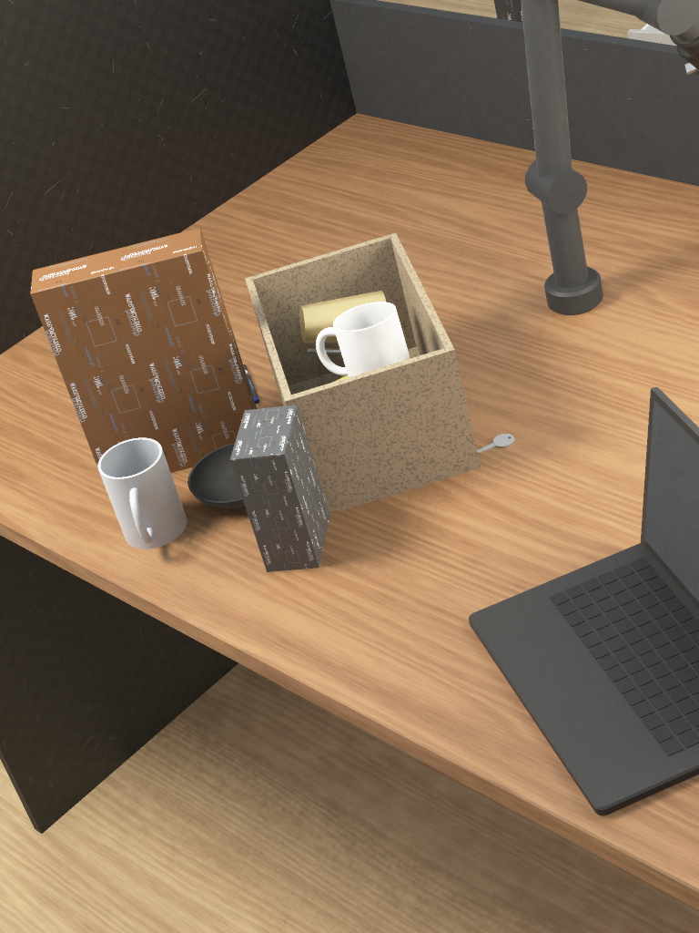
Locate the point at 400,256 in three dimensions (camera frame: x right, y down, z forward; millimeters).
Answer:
(63, -260, 2140)

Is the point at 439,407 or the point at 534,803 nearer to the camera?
the point at 534,803

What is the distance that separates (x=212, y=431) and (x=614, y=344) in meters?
0.519

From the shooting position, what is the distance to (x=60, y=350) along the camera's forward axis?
206.0 centimetres

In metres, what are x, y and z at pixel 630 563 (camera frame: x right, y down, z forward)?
(0.298, 0.103, 1.834)

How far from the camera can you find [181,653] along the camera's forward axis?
2968 mm

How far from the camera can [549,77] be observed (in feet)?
6.825

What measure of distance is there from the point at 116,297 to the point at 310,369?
0.334 metres

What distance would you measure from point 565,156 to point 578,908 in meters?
1.083

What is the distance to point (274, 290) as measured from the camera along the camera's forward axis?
7.186 feet

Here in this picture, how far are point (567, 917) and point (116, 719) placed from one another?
0.848 meters

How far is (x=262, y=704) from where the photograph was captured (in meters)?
2.981

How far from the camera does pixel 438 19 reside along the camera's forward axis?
2.630 metres

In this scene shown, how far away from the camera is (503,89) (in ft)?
8.588

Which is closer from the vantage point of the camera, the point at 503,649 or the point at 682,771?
the point at 682,771

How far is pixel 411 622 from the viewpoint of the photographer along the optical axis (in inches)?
73.05
